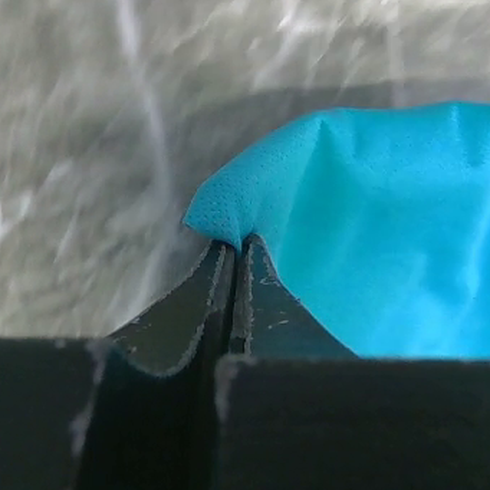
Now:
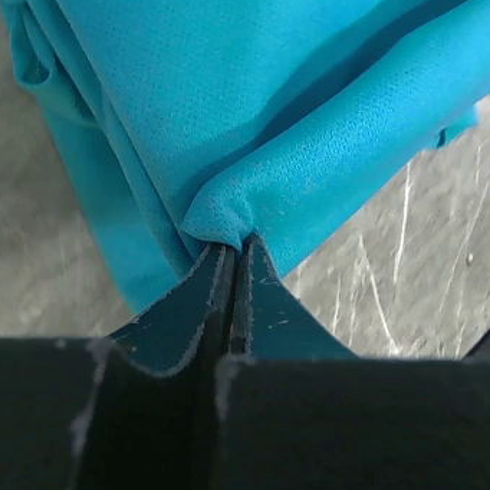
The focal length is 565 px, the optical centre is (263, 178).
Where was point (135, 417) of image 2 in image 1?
on the gripper
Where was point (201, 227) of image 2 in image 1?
moved
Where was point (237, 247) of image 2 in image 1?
on the gripper
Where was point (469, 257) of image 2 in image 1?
out of view
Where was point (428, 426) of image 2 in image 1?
on the gripper
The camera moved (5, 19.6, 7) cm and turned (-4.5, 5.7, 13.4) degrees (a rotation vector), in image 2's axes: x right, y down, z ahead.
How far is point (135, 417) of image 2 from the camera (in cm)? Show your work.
Same point in image 1: it moves with the camera, so can't triangulate
Depth ≈ 4.5 cm
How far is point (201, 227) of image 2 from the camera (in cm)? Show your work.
Same point in image 1: it moved, so can't triangulate
Depth ≈ 13.5 cm
